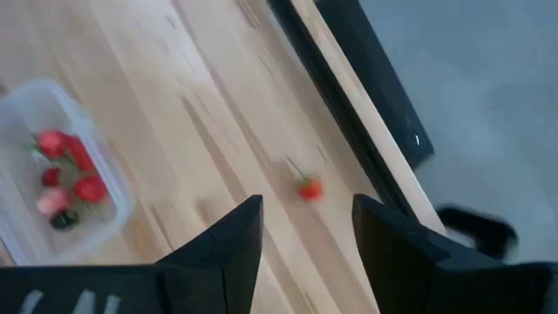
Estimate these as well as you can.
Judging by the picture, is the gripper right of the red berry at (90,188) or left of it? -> right
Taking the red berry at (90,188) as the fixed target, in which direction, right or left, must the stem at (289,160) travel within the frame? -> left
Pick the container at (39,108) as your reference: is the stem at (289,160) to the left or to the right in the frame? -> right
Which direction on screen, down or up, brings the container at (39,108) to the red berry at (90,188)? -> down
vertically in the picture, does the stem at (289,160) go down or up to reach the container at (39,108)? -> up
